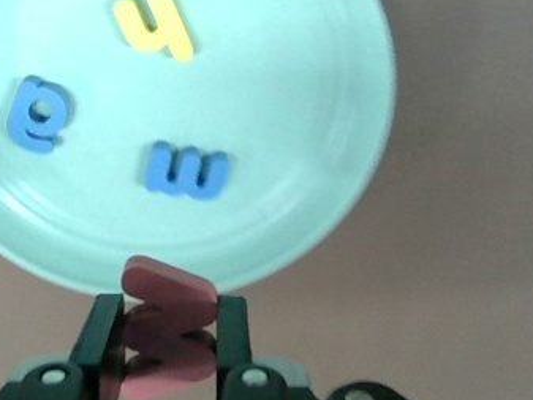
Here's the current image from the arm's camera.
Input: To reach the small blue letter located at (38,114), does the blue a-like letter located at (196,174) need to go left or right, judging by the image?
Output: left
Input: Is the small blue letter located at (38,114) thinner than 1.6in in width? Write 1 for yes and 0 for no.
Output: 1
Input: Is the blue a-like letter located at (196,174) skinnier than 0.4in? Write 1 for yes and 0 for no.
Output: 0
